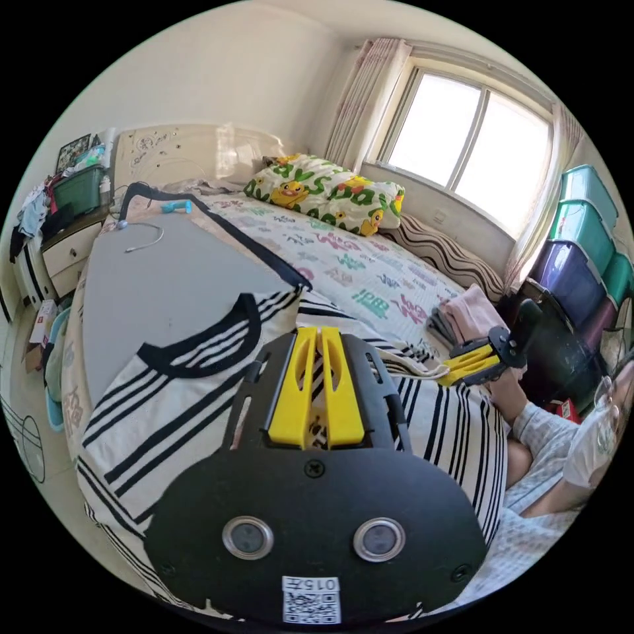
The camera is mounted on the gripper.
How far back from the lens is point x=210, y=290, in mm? 386 mm
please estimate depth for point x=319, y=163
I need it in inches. 47.8 in
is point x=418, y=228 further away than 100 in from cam No
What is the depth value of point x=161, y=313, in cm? 29.8 cm
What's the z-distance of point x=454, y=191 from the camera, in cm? 136.1 cm
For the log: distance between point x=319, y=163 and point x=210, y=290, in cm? 152.7 cm
